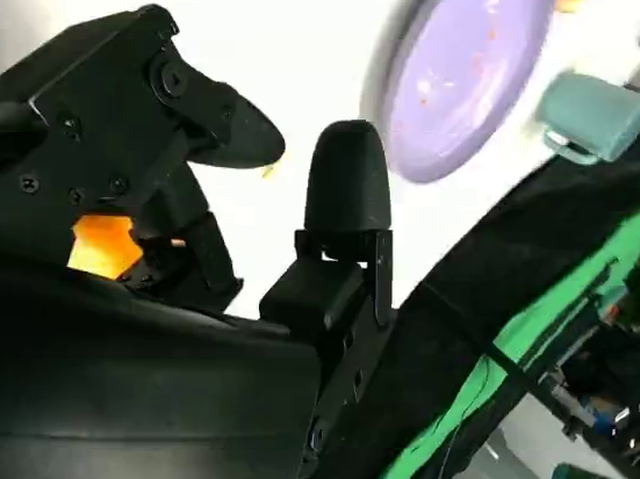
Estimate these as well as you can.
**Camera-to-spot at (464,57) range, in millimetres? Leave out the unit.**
374

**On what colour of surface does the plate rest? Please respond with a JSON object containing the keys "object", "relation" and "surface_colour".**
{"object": "plate", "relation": "on", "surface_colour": "white"}

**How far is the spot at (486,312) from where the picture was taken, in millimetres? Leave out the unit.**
879

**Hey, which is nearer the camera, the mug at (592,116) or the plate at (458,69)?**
plate

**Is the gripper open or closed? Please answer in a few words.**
The gripper is open.

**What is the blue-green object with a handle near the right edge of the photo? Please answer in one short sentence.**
It is a mug.

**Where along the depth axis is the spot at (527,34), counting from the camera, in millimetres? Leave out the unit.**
396

